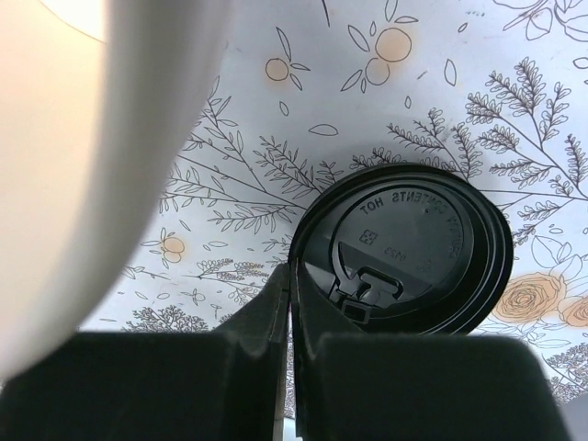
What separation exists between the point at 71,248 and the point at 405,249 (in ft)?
0.53

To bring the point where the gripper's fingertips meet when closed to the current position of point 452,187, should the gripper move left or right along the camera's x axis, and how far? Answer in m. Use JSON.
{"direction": "right", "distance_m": 0.066}

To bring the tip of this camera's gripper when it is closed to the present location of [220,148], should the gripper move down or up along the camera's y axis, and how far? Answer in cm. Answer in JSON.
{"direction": "up", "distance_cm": 5.1}

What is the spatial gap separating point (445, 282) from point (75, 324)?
0.21 meters

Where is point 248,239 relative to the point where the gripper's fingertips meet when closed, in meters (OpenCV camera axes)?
(-0.021, -0.012, 0.027)

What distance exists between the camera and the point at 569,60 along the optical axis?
12.9cm

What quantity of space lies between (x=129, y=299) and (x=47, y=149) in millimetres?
91

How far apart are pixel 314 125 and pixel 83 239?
0.12 metres

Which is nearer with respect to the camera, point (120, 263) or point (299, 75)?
point (299, 75)

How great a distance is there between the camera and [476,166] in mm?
153

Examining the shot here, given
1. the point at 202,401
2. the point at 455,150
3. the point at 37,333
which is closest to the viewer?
the point at 202,401

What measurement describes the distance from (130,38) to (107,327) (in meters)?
0.16

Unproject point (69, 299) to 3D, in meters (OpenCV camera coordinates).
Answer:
(-0.124, 0.041, 0.197)

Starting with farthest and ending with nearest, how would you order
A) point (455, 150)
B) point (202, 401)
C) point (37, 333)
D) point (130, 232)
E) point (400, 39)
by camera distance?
1. point (37, 333)
2. point (130, 232)
3. point (455, 150)
4. point (400, 39)
5. point (202, 401)

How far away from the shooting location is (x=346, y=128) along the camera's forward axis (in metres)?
0.14

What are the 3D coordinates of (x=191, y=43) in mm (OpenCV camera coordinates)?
(-36, -64, 127)

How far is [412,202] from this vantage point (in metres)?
0.15

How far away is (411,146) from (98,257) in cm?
15.9

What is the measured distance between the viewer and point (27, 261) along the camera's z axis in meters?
0.18

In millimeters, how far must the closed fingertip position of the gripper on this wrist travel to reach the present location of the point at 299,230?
18

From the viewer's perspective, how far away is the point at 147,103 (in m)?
0.14

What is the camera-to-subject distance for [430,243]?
0.529 ft

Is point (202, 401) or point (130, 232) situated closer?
point (202, 401)

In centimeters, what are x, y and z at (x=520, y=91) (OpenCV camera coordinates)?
(8.6, -5.1, 13.6)

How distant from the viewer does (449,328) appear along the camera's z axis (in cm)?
17.1

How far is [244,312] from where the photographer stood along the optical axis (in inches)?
3.62

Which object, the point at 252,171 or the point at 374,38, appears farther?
the point at 252,171
